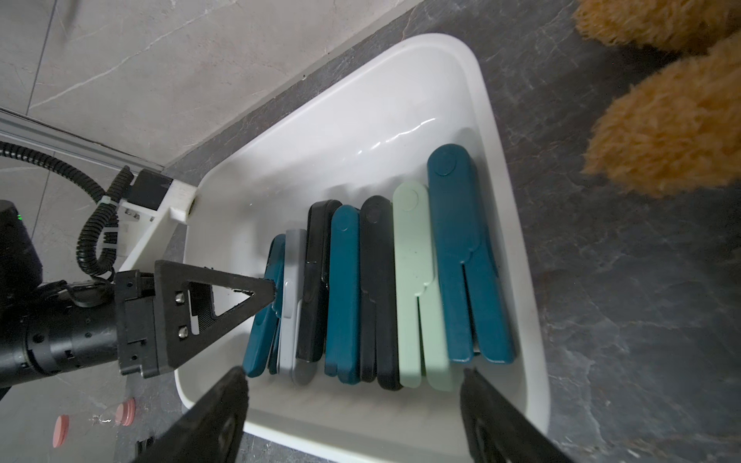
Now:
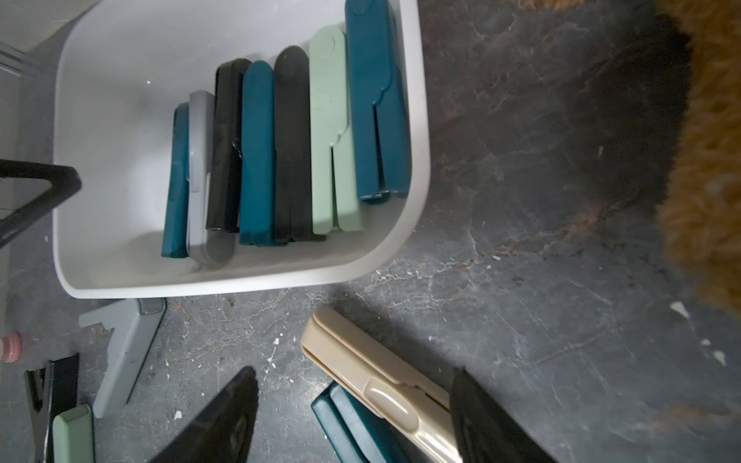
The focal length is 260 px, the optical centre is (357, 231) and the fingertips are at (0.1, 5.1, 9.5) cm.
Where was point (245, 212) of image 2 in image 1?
[331, 344]
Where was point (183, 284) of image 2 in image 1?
[267, 428]
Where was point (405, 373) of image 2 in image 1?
out of view
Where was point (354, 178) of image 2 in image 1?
[443, 333]
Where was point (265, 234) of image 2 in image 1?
[351, 372]
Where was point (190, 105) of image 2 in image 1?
[286, 239]
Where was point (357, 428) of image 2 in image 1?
out of view
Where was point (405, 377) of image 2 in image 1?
out of view
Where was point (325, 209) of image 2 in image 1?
[413, 361]
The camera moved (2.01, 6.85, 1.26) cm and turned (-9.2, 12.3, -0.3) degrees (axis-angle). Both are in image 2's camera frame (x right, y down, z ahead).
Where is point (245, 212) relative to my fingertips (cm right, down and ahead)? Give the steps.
Match in image 1: (331, 344)
Lens distortion: small, but non-square pixels can throw off triangulation
Estimated depth ≈ 20.8 cm
Right of the camera = (x - centre x) × depth / focal length = (245 - 357) × 20.8 / 260 = -9.0 cm
Down from the camera = (y - centre y) × depth / focal length = (212 - 231) × 20.8 / 260 = -1.5 cm
From the fingertips = (right, down, depth) - fingertips = (-9.0, -1.5, 20.8) - (0.1, 5.1, 9.5) = (-9.1, -6.6, 11.3) cm
Would the fingertips close on that exact spot? no
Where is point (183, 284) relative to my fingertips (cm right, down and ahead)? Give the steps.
Match in image 1: (267, 428)
Lens distortion: small, but non-square pixels can throw off triangulation
Estimated depth ≈ 17.3 cm
Right of the camera ≈ -11.6 cm
Down from the camera ≈ 3.2 cm
From the fingertips = (right, down, depth) - fingertips = (-11.6, 3.2, 17.3) - (0.1, 5.1, 9.5) = (-11.7, -1.9, 7.8) cm
Would the fingertips close on that exact spot? no
